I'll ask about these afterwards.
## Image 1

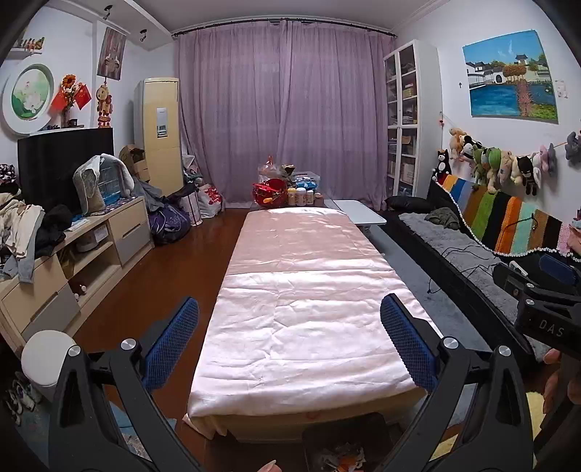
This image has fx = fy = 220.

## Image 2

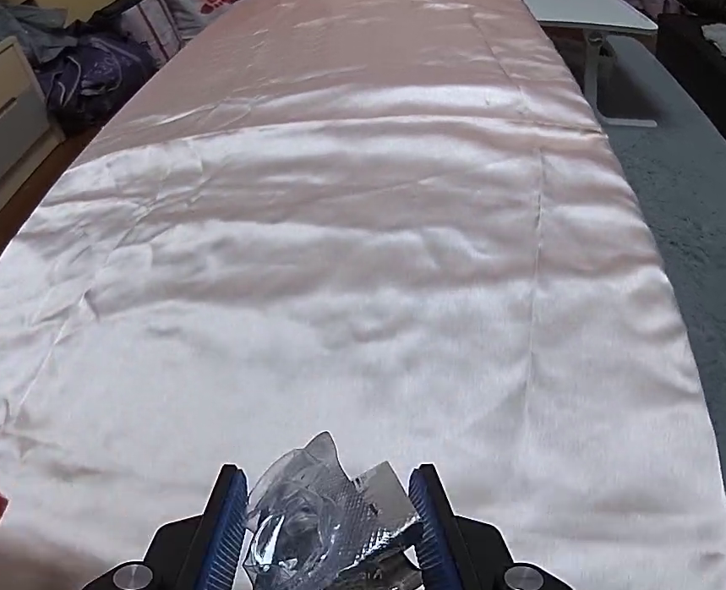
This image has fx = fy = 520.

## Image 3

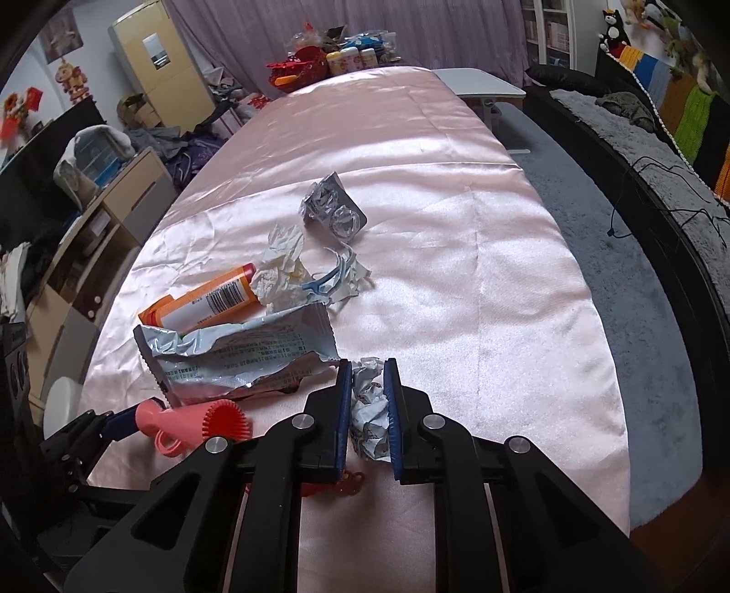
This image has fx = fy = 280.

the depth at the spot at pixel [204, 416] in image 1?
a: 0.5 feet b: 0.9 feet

b: 0.9 feet

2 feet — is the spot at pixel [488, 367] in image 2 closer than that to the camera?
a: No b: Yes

b: Yes

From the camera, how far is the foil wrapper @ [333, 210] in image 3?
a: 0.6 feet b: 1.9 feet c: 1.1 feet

a: 0.6 feet

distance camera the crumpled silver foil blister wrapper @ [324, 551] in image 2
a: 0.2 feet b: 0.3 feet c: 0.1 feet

b: 0.3 feet

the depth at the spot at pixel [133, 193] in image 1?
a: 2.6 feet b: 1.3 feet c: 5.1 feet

c: 5.1 feet

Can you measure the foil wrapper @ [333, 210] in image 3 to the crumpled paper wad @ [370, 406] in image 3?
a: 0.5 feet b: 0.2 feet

a: 0.5 feet

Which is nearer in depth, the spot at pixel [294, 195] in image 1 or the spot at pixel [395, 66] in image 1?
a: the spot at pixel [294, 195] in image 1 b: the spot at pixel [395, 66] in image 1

a: the spot at pixel [294, 195] in image 1

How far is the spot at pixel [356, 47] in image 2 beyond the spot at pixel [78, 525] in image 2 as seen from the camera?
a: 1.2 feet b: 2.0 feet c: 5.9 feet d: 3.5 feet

a: 1.2 feet

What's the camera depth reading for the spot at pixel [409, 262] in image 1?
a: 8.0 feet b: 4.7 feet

b: 4.7 feet

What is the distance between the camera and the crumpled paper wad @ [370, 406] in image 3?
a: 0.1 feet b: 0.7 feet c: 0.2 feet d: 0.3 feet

d: 0.3 feet

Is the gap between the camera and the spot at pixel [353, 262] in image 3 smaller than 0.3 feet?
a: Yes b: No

b: No

